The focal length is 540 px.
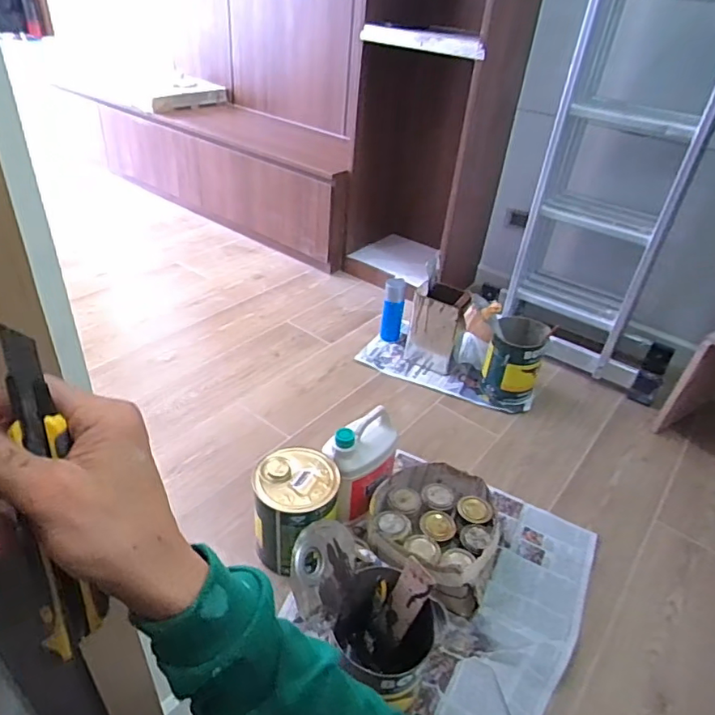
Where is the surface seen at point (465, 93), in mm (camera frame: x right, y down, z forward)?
(322, -789, 1622)

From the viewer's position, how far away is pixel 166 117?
8.101 feet

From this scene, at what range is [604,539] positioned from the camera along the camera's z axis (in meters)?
1.242

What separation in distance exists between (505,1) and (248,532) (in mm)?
1491

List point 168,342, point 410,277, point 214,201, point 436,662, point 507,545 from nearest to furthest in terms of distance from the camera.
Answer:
point 436,662 → point 507,545 → point 168,342 → point 410,277 → point 214,201

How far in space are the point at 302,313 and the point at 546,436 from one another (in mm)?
918

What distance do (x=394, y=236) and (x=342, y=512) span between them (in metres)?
1.207

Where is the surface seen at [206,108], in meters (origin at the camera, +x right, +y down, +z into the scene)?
(-0.723, -1.192, 2.588)

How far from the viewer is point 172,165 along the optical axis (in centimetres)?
252.0

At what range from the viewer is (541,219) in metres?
1.633

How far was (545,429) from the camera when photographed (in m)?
1.506

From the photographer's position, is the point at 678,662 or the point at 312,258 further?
the point at 312,258

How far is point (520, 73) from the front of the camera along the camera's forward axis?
1.733 m

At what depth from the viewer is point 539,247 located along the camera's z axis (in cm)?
174.6

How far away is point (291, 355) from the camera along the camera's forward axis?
1.713 m

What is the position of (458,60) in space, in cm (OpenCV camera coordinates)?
(29.9, -88.0, 160.9)

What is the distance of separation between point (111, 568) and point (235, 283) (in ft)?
5.926

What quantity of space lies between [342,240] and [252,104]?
1039 mm

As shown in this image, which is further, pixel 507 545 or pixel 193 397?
pixel 193 397

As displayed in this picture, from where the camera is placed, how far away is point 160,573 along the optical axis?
25.2 centimetres

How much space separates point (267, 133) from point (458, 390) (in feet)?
4.741

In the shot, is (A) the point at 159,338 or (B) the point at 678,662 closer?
(B) the point at 678,662

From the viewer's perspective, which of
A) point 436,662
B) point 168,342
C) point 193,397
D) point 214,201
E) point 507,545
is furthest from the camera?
point 214,201
